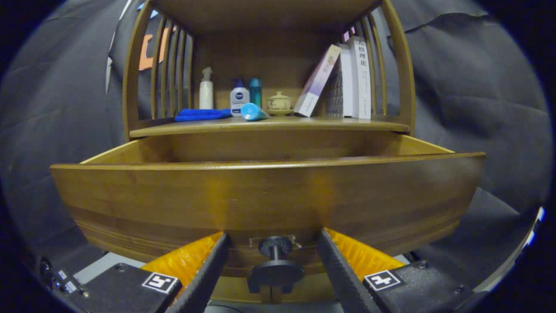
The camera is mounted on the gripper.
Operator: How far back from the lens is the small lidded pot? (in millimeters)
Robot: About 535 mm
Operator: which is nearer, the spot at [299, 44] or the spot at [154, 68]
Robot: The spot at [154, 68]
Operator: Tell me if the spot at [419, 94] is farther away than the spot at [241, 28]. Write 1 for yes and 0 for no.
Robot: 1
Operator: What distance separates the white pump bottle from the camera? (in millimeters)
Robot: About 550 mm
